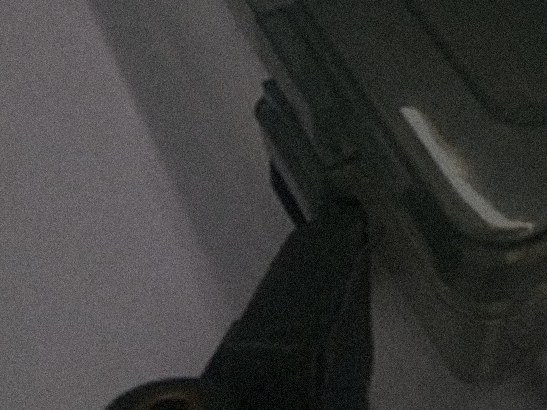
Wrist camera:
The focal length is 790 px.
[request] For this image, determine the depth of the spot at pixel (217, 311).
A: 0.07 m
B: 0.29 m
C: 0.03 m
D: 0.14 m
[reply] D
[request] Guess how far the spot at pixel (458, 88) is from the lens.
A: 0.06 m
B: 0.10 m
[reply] B
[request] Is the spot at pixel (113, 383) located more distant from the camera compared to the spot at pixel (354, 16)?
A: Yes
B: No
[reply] A
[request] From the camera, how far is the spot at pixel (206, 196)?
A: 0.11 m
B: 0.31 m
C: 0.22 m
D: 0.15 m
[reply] D
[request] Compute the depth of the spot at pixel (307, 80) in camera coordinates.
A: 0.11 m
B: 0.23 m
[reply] A
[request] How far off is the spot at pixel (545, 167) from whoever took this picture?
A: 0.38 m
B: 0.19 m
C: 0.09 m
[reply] C
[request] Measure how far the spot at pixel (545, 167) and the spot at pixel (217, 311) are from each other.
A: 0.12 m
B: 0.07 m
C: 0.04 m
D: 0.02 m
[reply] B
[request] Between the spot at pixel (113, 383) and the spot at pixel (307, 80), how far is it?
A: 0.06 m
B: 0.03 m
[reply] A
